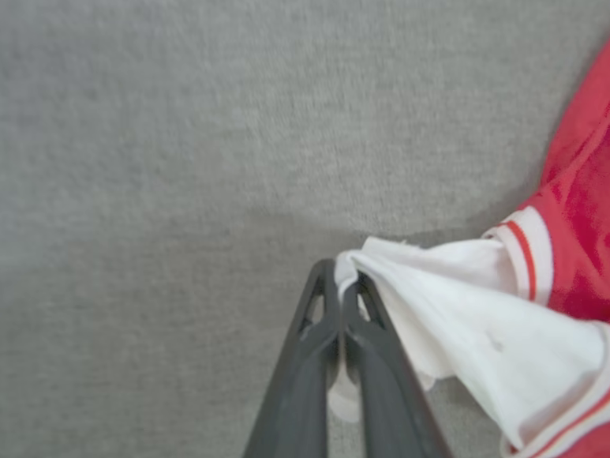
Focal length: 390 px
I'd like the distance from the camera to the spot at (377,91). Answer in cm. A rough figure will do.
14
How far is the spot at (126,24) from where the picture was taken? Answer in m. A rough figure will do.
0.14
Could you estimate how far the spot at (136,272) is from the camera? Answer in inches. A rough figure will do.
5
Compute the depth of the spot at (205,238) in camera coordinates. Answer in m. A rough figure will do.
0.13
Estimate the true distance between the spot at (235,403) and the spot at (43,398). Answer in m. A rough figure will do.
0.06
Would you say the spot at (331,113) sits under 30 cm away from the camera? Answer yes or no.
Yes.
